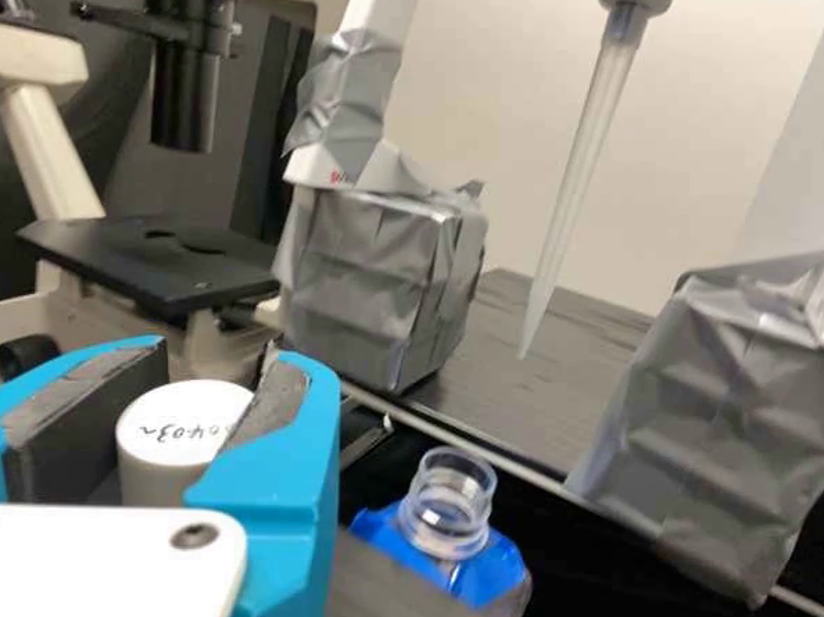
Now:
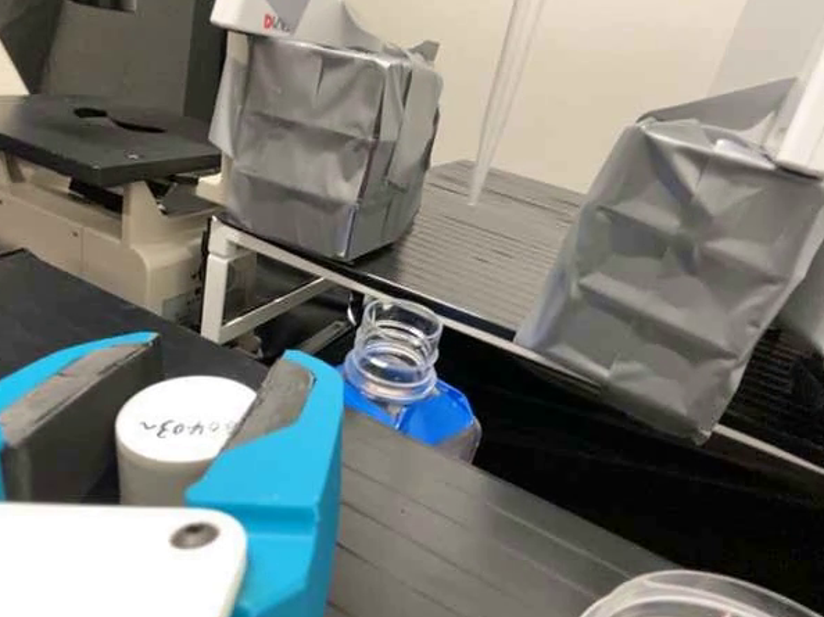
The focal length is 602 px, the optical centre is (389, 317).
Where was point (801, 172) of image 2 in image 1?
out of view
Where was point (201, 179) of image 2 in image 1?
[260, 305]
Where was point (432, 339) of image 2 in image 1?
[486, 493]
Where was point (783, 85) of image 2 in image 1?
[817, 256]
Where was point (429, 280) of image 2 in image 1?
[475, 411]
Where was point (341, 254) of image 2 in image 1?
[391, 386]
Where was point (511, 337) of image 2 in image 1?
[561, 480]
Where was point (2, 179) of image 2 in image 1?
[74, 295]
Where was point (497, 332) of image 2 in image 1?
[546, 472]
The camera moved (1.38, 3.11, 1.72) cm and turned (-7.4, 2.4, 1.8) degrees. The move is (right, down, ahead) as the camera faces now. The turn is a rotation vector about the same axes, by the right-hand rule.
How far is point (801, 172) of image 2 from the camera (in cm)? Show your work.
In image 1: out of view, so can't triangulate
Depth by eye ≈ 22.6 cm
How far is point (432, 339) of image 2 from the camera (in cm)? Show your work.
In image 1: (486, 493)
Lens distortion: small
Without the rotation = (486, 493) rotated by (7.4, -2.4, -1.8) degrees = (462, 408)
Shift in y = 408 - 339 = 69 px
Pixels from centre = 408 - 317 = 91 px
Depth = (focal length · move down - pixels from centre · move ahead) / shift = (602 · 3.11 - 91 · 1.72) / 69 = (1872.22 - 156.52) / 69 = 1715.7 / 69 = 24.9 cm
